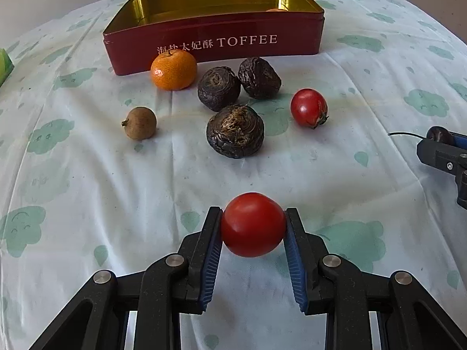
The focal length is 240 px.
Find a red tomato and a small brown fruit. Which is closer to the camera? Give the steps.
Red tomato: at (254, 221), depth ≈ 10.2 cm
Small brown fruit: at (139, 125), depth ≈ 16.0 cm
Comparison: 10.2 < 16.0
Closer: red tomato
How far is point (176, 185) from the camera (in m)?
0.15
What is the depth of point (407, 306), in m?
0.05
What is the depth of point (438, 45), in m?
0.32
